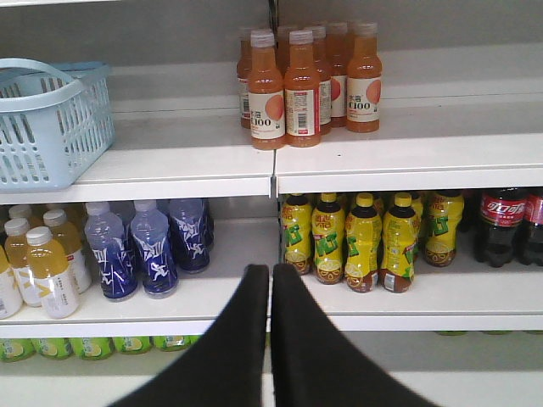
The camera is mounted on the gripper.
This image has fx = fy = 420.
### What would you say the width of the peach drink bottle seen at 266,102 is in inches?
2.3 inches

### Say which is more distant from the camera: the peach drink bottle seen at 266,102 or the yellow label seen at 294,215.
The yellow label

